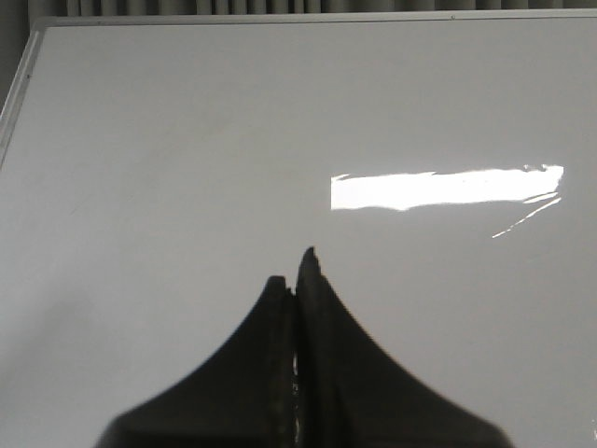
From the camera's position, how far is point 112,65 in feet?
1.999

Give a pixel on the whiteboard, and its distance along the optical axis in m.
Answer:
[187, 140], 0.555 m

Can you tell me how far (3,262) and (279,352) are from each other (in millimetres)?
504

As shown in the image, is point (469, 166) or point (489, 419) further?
point (469, 166)

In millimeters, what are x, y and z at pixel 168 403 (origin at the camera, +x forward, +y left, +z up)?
(63, 18, -27)

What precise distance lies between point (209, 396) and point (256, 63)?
591 mm

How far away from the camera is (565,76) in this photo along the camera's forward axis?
0.603 meters

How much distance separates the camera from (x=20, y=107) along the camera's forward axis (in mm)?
581

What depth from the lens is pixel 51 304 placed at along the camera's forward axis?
0.462 metres

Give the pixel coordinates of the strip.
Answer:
(281,17)

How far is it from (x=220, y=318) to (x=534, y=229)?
352mm

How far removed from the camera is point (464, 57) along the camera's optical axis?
0.617 meters

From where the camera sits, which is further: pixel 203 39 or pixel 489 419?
pixel 203 39

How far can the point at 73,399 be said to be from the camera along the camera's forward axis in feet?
1.378

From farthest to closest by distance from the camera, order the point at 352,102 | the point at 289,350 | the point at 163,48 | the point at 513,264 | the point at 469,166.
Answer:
the point at 163,48, the point at 352,102, the point at 469,166, the point at 513,264, the point at 289,350

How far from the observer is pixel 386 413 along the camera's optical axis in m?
0.064

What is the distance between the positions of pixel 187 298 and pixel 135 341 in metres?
0.062

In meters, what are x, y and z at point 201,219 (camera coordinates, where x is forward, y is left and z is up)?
(0.507, 0.108, -0.018)

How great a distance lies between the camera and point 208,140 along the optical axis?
0.555 metres
